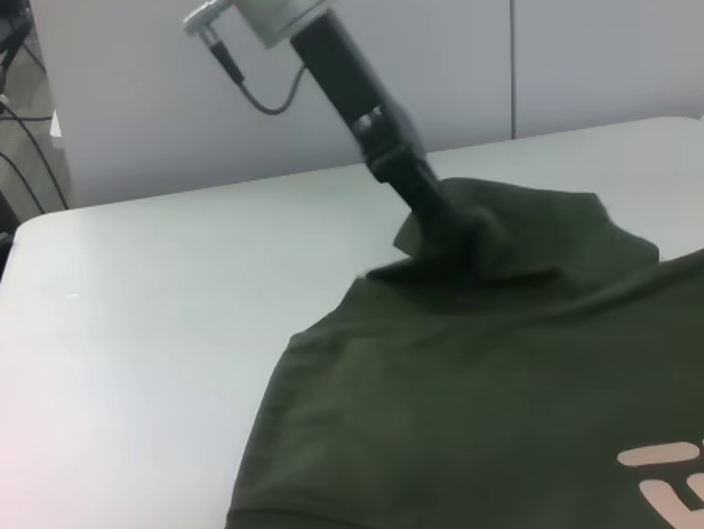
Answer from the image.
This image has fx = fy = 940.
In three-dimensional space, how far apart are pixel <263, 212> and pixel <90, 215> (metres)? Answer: Approximately 0.151 meters
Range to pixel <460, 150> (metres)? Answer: Approximately 0.833 meters
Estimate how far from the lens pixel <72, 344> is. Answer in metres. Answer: Approximately 0.587 meters
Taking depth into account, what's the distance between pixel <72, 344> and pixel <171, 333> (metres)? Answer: Approximately 0.062 meters
